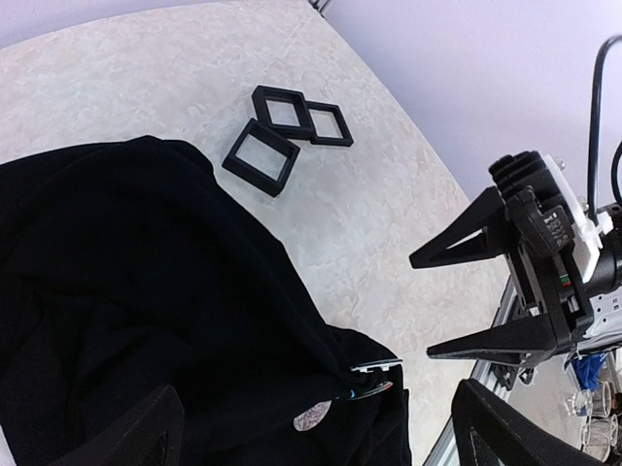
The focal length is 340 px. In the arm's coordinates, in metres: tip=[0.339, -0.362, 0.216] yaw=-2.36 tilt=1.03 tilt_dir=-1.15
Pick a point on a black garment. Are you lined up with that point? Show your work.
Black garment: at (141, 282)
Spot straight below the gripper: (198, 395)
Offset right in the image ≈ -0.050 m
Offset up in the image ≈ 0.083 m
Image right, in the arm's axes = (cos(yaw), sin(yaw)) = (cos(-2.36), sin(-2.36)) = (-0.710, -0.704)
Image up, in the arm's axes = (-sin(yaw), cos(yaw)) = (0.704, -0.710)
Move = offset right × image right + offset up × image up = -0.050 × (-0.710, -0.704) + 0.083 × (0.704, -0.710) = (0.094, -0.024) m
New position = tip + move = (0.339, -0.362) + (0.094, -0.024) = (0.433, -0.386) m
Length of the move = √(0.094² + (-0.024)²) = 0.097 m
Lined up (within 0.02 m)? 0.097 ≥ 0.02, so no
